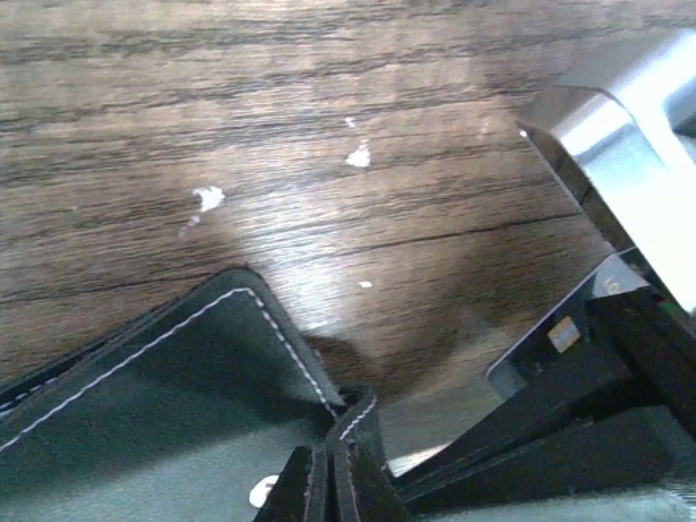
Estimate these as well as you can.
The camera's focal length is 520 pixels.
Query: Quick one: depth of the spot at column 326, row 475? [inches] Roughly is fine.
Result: It's 3 in away.
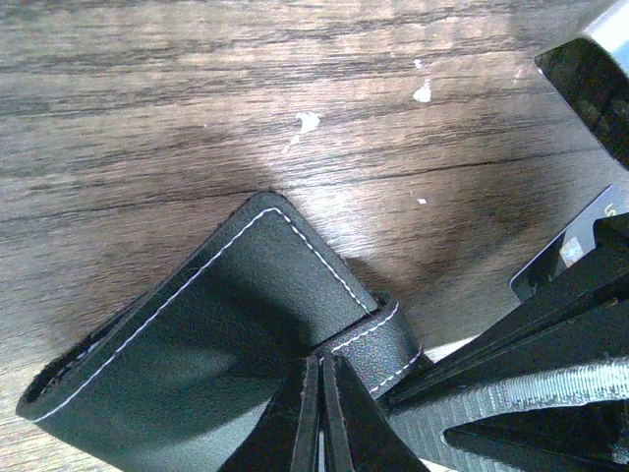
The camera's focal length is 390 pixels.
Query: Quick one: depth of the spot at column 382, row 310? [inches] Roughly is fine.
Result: It's 4 in away.
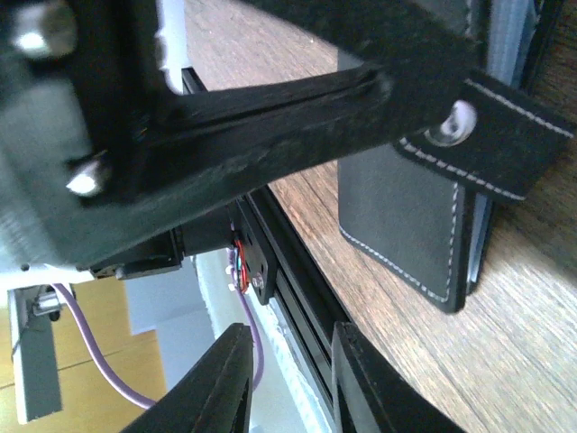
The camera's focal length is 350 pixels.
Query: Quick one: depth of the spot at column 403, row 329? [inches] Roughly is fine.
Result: It's 6 in away.
